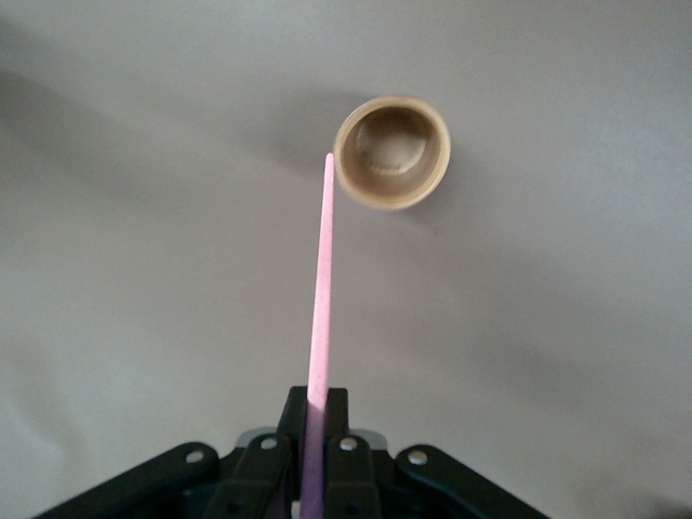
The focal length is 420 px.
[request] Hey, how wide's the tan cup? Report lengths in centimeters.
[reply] 8.0 centimetres
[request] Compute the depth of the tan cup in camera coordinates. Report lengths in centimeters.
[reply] 40.6 centimetres
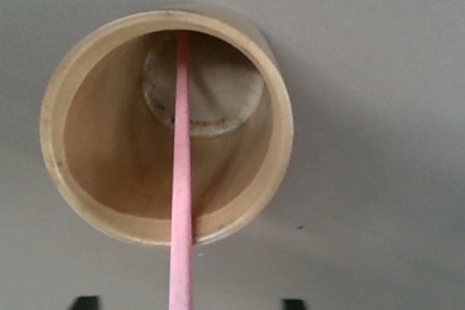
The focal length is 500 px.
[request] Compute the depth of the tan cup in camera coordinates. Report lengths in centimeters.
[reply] 21.0 centimetres
